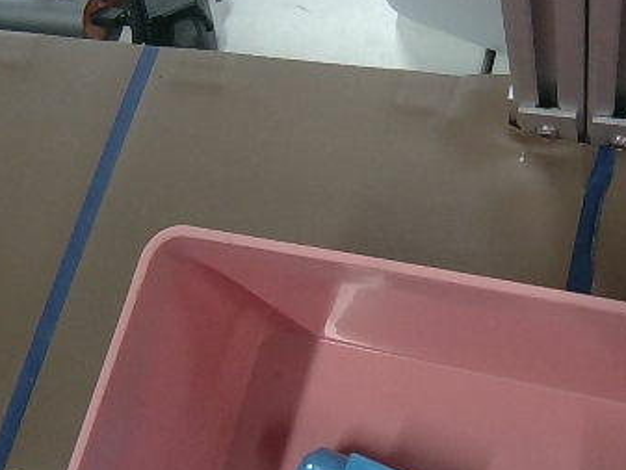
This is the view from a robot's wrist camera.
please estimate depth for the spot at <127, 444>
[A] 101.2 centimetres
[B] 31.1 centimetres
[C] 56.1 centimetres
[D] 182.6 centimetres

B

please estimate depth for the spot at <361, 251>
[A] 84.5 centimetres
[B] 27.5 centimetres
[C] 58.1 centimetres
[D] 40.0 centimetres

D

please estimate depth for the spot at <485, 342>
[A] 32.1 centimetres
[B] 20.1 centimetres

A

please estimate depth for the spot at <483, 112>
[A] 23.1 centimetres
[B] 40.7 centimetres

B

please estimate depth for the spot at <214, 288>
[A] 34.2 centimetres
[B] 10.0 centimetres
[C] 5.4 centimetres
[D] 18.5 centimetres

A

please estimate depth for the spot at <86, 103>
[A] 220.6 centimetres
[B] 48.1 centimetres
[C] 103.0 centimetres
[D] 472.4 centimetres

B

